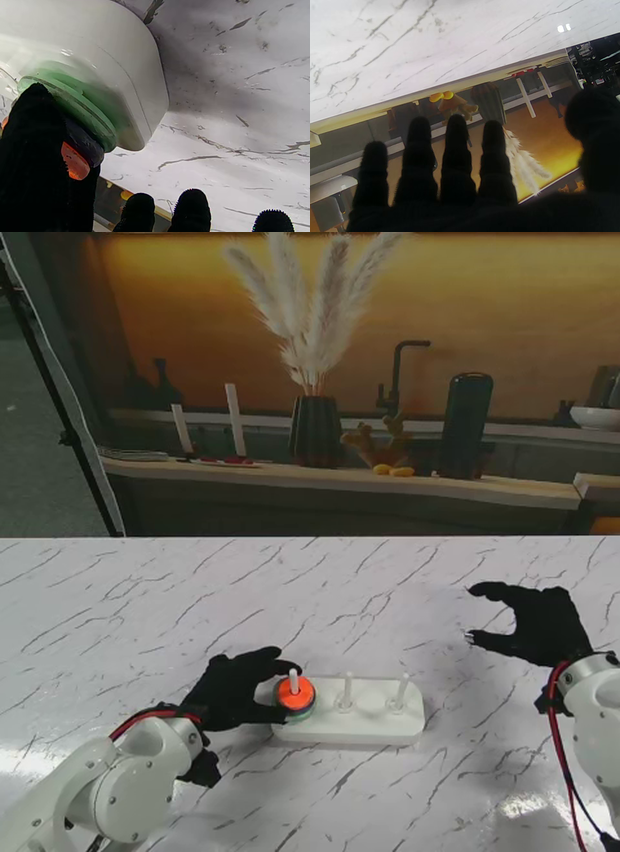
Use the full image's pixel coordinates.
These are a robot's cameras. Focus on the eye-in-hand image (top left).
[request] Where along the depth axis is point (220,35), counting from the camera?
[reply] 10 cm
[request] How far is point (183,145) from me, looking through this camera?
[reply] 20 cm
[request] In this picture, how far from the camera is point (294,190)?
[reply] 17 cm
[request] is point (169,126) nearer to camera compared to point (83,136)
True or false?
[reply] false
[request] how far apart point (169,126) and point (294,190)
[reply] 9 cm
[request] Am I right that point (11,41) is closer to the camera than point (275,140), or not? True or false?
[reply] true
[request] Measure point (183,145) to point (275,140), straight line.
[reply] 7 cm
[request] Point (220,35) and point (11,41): distance?
[reply] 9 cm
